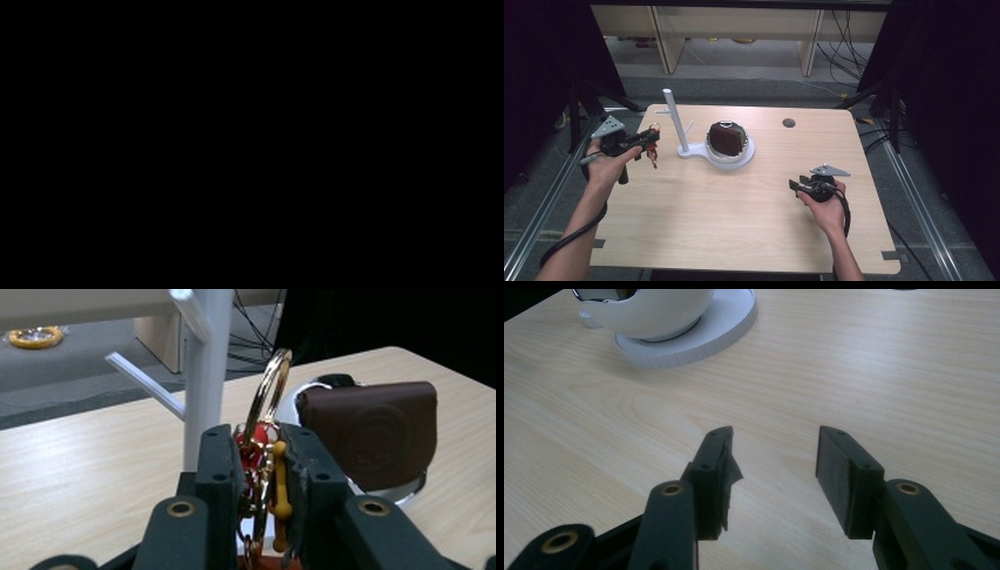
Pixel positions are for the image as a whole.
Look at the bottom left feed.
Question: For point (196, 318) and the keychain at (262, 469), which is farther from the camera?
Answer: point (196, 318)

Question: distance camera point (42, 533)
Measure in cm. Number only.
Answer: 26.7

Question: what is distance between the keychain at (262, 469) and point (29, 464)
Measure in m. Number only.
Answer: 0.312

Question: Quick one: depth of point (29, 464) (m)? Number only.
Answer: 0.324

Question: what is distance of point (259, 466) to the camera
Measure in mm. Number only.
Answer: 101

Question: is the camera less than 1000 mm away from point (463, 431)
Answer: yes

